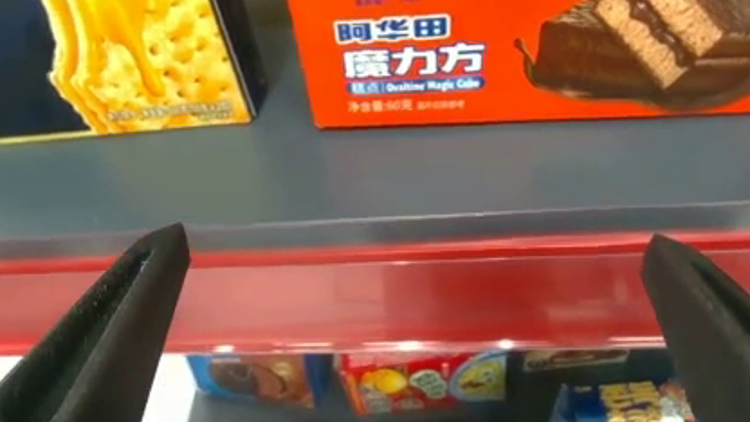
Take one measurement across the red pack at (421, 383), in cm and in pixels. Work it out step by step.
Actual span ~ 14.9 cm
Edge pixels: (345, 384), (505, 382)
Span in the image = sqrt((505 - 345)**2 + (384 - 382)**2) = 160 px
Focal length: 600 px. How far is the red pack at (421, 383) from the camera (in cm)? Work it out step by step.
Depth = focal length * actual span / span in the image = 600 * 14.9 / 160 = 55.9 cm
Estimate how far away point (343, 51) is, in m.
0.211
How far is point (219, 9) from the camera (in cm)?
20.0
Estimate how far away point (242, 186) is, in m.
0.220
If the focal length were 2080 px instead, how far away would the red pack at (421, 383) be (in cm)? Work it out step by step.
Depth = focal length * actual span / span in the image = 2080 * 14.9 / 160 = 193.7 cm
